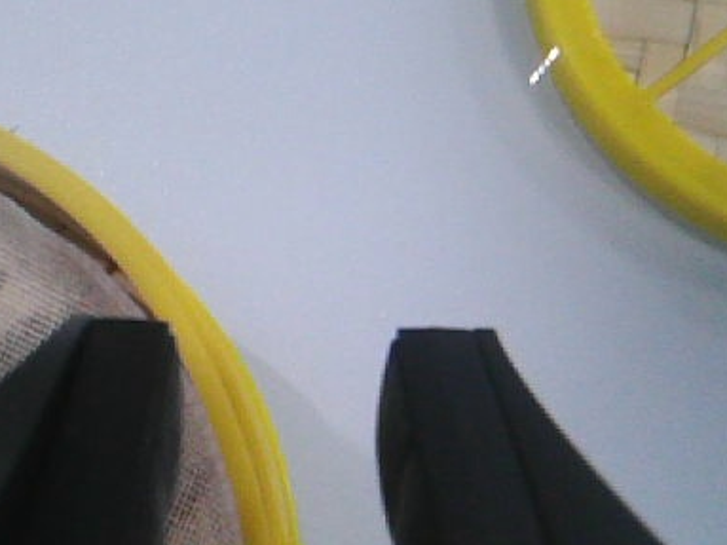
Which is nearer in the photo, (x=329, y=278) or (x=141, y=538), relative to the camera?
(x=141, y=538)

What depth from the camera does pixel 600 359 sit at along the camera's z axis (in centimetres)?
31.0

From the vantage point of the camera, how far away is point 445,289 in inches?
12.23

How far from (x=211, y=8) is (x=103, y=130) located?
2.41 inches

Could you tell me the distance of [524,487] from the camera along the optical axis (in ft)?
0.287

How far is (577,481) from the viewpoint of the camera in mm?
89

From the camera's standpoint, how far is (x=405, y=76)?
1.082ft

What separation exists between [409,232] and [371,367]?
0.047 meters

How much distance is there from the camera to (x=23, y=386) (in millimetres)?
95

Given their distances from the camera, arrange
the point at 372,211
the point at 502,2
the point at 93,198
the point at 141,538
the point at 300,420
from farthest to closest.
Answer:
1. the point at 502,2
2. the point at 372,211
3. the point at 300,420
4. the point at 93,198
5. the point at 141,538

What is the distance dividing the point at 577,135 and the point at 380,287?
0.090 m

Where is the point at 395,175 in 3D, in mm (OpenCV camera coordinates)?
(11, -33, 319)

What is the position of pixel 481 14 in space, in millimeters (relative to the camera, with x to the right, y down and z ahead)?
(43, -95, 339)

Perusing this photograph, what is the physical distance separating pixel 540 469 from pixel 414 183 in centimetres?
23.5

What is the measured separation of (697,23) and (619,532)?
0.875 feet

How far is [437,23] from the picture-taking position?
33.7cm

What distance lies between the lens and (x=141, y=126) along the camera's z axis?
315 millimetres

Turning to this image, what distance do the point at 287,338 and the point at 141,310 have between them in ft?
0.228

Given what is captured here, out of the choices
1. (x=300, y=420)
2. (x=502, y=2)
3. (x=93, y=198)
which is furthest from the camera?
(x=502, y=2)

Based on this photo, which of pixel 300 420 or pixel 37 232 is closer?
pixel 37 232

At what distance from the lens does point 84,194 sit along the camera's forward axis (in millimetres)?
238

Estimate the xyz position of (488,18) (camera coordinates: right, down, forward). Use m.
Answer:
(0.046, -0.093, 0.339)

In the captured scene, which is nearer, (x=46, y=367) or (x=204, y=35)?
(x=46, y=367)
